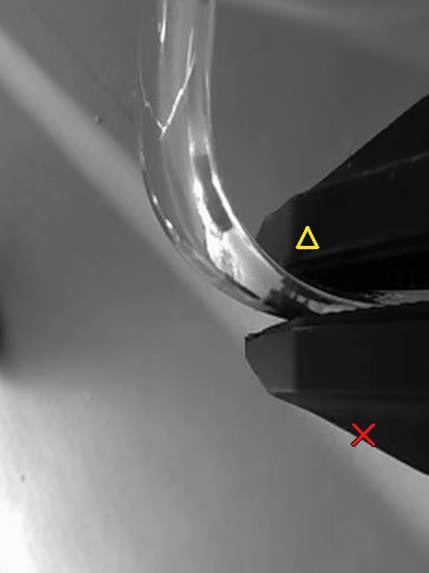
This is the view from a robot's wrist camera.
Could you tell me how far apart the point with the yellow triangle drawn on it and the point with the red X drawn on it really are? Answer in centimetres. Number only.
2.1
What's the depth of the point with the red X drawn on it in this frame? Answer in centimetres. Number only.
7.5
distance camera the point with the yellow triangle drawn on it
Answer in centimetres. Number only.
7.7
